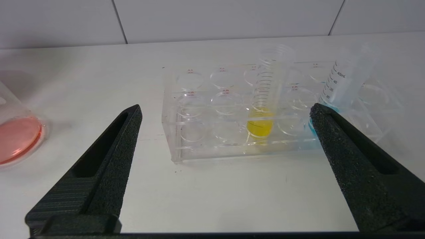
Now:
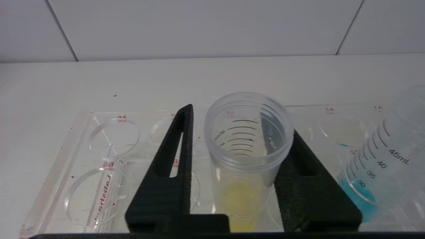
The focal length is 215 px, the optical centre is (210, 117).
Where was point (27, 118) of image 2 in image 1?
[106, 83]
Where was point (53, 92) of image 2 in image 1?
[117, 65]
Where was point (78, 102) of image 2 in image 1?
[137, 70]
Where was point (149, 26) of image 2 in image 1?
[182, 12]
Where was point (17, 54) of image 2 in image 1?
[83, 41]
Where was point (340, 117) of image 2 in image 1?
[323, 69]
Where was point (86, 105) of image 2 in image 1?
[144, 72]
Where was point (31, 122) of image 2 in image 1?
[110, 85]
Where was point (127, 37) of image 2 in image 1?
[165, 21]
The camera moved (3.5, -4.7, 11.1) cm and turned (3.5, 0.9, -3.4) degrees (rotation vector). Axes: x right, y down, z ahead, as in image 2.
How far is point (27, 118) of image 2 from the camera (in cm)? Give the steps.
Match in image 1: (106, 83)
Lens distortion: small
Corrected for the turn = (106, 83) rotated by (-3.5, -0.9, 3.4) degrees = (105, 90)
Shift in x = 105 - 27 = 78 px
Pixels from centre = 105 - 210 = -105 px
Depth = (focal length · move right - pixels from centre · move ahead) / shift = (215 · 3.5 - (-105) · 11.1) / 78 = (752.5 - (-1165.5)) / 78 = 1918 / 78 = 24.6 cm
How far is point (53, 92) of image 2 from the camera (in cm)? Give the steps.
Match in image 1: (117, 65)
Lens distortion: small
Corrected for the turn = (117, 65) rotated by (-3.5, -0.9, 3.4) degrees = (117, 73)
Shift in x = 117 - 53 = 64 px
Pixels from centre = 117 - 210 = -93 px
Depth = (focal length · move right - pixels from centre · move ahead) / shift = (215 · 3.5 - (-93) · 11.1) / 64 = (752.5 - (-1032.3)) / 64 = 1784.8 / 64 = 27.9 cm
